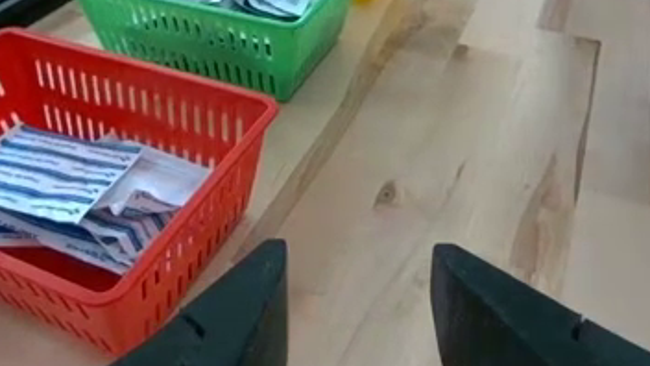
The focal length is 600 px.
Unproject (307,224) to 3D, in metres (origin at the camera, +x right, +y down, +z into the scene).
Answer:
(-0.008, 0.019, 0.274)

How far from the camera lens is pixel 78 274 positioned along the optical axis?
0.236 meters

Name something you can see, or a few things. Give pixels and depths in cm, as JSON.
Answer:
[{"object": "red basket", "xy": [176, 259], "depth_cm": 21.6}, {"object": "green basket", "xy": [183, 36], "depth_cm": 32.4}]

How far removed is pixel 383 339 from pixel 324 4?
0.596ft

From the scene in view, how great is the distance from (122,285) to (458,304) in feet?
0.395

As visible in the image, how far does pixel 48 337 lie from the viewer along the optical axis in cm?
22.6

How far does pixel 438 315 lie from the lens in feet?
0.331

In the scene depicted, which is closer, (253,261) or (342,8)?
(253,261)

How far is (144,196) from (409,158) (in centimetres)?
13.6

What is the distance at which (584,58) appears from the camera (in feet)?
1.260

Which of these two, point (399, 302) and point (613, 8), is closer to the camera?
point (399, 302)

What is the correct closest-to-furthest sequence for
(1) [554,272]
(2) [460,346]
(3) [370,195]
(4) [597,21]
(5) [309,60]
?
(2) [460,346], (1) [554,272], (3) [370,195], (5) [309,60], (4) [597,21]

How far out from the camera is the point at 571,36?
0.406 meters

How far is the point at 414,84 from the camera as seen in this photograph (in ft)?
1.178

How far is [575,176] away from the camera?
301mm

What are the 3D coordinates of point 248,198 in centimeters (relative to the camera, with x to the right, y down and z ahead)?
(-3.5, 0.7, 26.9)

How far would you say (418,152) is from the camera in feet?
1.025

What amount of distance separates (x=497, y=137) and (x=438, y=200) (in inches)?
2.43
